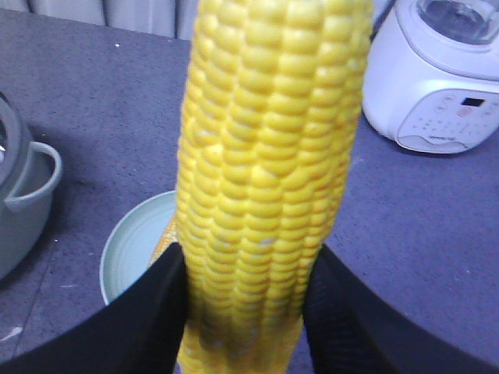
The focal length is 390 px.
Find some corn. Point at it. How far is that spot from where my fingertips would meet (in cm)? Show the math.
Where the fingertips would meet: at (249, 270), depth ≈ 12.0 cm
Corn: at (270, 107), depth ≈ 8.0 cm
Forward = object depth − fingertip depth = 8.0 − 12.0 = -4.0 cm
Right of the fingertips ≈ 0.4 cm
Down from the fingertips ≈ -4.4 cm
Straight-line distance = √(forward² + right² + down²) = √((-4.0)² + 0.4² + (-4.4)²) = 6.0 cm
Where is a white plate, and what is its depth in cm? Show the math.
Location: (130, 245)
Opposite edges: (104, 300), (154, 196)
Apparent span = √((154 − 104)² + (300 − 196)²) = 115 px
Real span ≈ 13.0 cm
Distance from the camera = focal length × real span / apparent span = 390 × 13.0 / 115 = 44.1 cm
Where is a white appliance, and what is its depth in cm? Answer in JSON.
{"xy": [432, 81], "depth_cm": 49.8}
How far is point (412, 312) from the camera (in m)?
0.47
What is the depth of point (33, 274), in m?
0.41
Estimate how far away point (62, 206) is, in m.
0.46
